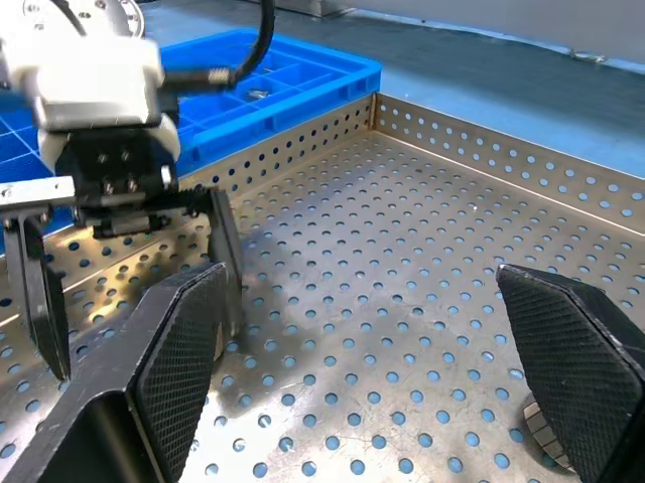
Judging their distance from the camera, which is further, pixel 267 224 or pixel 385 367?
pixel 267 224

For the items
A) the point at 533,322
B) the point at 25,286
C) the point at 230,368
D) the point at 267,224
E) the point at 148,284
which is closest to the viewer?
the point at 533,322

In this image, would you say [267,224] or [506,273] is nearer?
[506,273]

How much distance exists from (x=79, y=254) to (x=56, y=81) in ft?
0.490

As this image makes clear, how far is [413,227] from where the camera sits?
0.295 m

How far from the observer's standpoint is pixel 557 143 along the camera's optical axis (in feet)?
1.244

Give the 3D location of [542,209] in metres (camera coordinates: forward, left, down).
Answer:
(0.309, -0.178, -0.028)

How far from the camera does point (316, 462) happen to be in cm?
17.6

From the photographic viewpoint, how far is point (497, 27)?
24.11 inches

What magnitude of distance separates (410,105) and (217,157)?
0.622 feet

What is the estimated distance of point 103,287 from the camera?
0.829 feet

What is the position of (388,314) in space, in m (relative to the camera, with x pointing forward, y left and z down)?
(0.238, -0.043, 0.042)

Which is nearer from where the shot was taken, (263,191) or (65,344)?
(65,344)

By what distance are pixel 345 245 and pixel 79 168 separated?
0.170 meters

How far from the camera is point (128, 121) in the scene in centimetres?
13.8

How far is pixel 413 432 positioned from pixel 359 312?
0.242ft

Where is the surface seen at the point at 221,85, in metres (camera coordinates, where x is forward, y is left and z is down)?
(0.173, 0.041, -0.070)

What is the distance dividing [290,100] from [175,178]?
0.170 metres

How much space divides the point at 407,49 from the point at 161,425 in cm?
66.0

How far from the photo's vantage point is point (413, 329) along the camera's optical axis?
0.229m

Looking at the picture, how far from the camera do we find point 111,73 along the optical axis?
132mm

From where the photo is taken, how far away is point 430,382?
204mm

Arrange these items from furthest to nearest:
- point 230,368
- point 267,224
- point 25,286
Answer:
point 267,224 → point 230,368 → point 25,286
